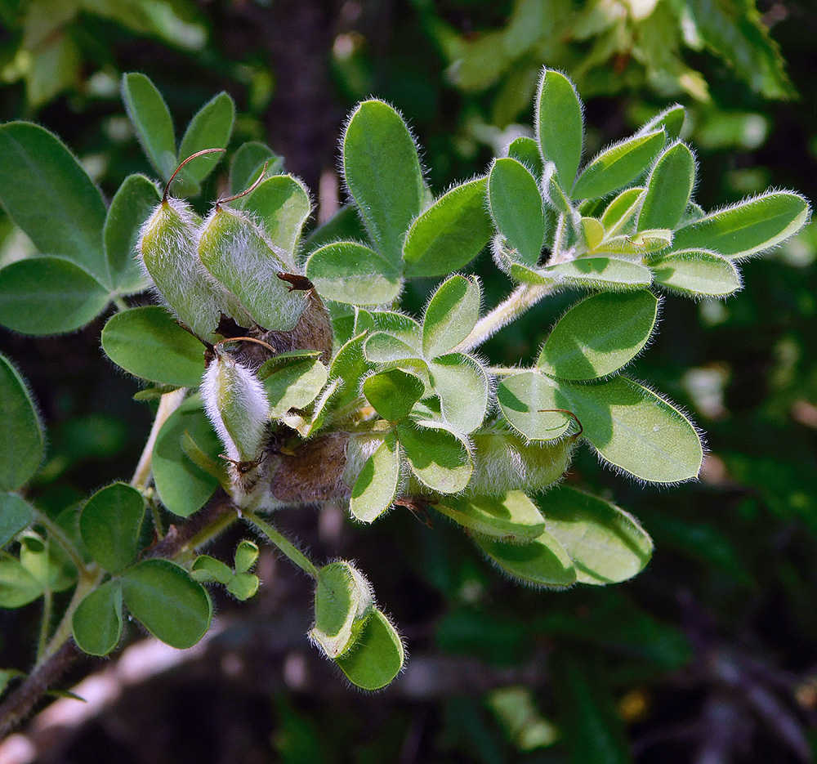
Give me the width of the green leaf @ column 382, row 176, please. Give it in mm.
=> 9 millimeters
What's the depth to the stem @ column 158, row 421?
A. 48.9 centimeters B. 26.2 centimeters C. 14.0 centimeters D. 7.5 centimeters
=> C
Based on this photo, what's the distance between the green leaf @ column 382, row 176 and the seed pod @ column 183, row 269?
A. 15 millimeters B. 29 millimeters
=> B
